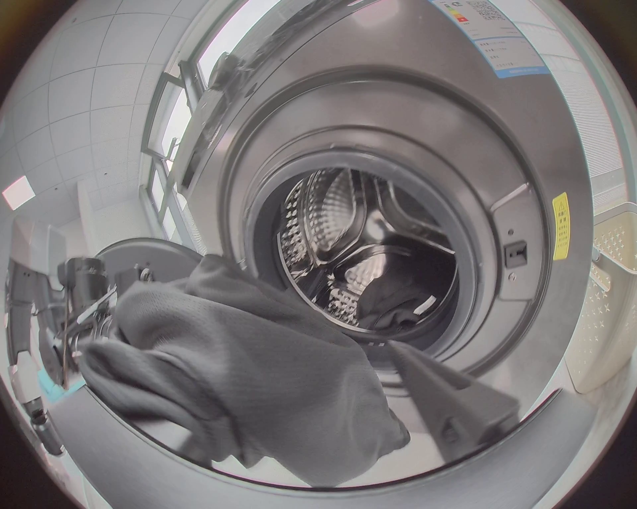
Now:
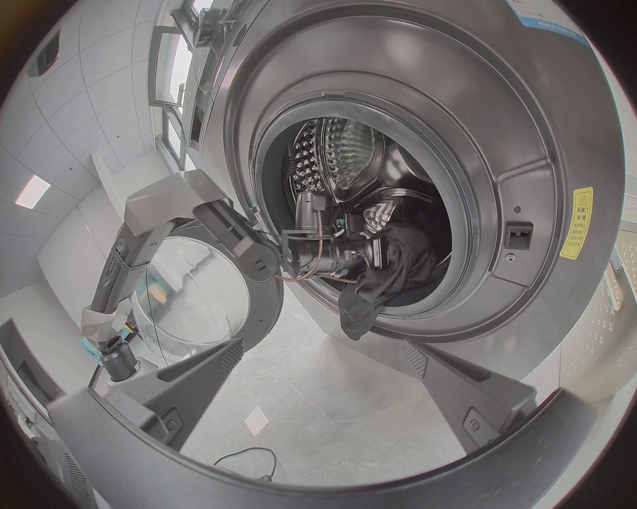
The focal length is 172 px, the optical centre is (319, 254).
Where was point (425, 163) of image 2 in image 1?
[429, 203]
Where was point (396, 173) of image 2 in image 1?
[377, 231]
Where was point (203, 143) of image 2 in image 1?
[193, 192]
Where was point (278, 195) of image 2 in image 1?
[266, 252]
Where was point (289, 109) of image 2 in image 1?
[295, 159]
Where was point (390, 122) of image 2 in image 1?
[396, 169]
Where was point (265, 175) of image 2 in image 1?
[257, 227]
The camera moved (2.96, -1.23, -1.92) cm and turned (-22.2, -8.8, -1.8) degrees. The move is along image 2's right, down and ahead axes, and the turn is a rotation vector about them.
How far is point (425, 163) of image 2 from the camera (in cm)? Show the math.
In image 1: (429, 203)
Lens distortion: too large to triangulate
Depth ≈ 10.1 cm
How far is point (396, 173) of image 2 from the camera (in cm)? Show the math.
In image 1: (377, 231)
Lens distortion: too large to triangulate
Depth ≈ 37.0 cm
